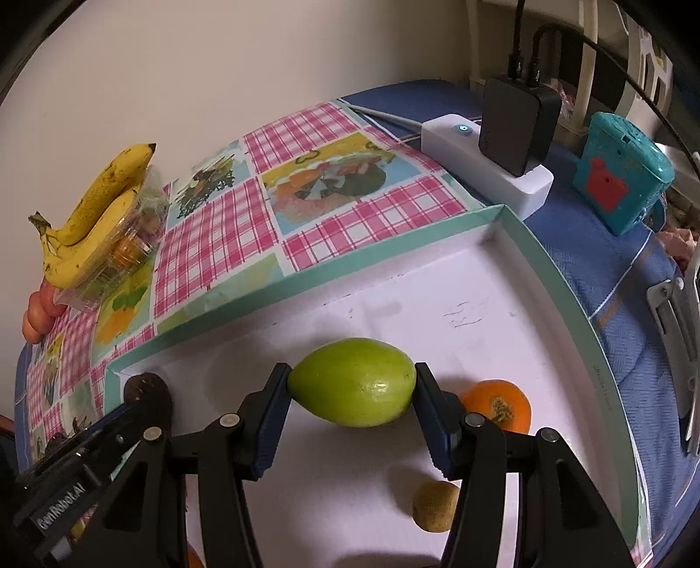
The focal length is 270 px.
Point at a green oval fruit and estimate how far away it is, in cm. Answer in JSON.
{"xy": [352, 388], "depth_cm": 9.2}
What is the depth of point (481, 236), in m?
0.14
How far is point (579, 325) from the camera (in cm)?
9.5
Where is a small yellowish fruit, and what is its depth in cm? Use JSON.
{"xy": [435, 506], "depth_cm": 7.9}
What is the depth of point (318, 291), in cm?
14.2
